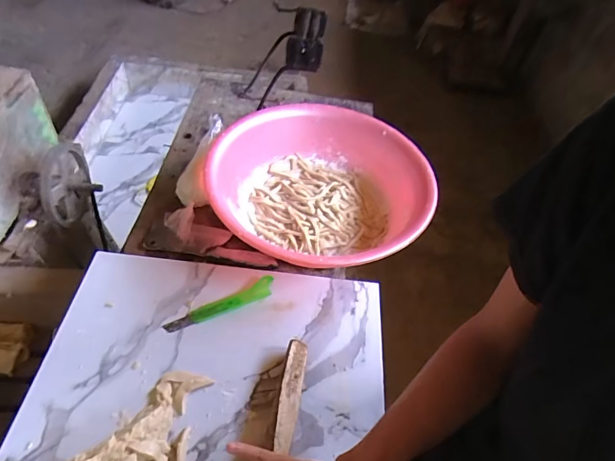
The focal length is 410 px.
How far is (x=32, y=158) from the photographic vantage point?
1.004 metres

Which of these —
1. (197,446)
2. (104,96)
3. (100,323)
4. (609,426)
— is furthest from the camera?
(104,96)

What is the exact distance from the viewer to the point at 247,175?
2.759 ft

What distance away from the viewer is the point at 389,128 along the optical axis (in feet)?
2.716

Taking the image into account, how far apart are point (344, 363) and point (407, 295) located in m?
1.175

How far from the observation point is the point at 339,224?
792 mm

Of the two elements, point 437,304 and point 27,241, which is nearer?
point 27,241

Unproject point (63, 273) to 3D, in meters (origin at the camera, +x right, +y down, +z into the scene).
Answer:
(-0.541, 0.095, 0.902)

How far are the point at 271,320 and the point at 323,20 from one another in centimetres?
62.1

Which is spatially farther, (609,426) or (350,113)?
(350,113)

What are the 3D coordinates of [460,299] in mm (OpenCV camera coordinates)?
(662, 299, 1750)

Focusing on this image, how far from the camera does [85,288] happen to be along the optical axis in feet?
2.173

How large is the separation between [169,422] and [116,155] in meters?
1.844

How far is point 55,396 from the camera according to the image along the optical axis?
21.83 inches

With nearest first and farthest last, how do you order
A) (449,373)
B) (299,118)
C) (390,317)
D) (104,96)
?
(449,373) → (299,118) → (390,317) → (104,96)

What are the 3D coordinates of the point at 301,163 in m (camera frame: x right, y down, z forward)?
(-0.014, -0.149, 0.901)

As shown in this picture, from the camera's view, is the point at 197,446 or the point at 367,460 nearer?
the point at 367,460

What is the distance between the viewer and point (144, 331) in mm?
631

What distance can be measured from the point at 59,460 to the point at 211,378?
204 mm

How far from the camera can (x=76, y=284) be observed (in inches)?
36.08

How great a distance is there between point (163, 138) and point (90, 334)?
1.764 meters

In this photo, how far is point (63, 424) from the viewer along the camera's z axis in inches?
21.05

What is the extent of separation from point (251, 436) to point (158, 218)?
0.452 meters
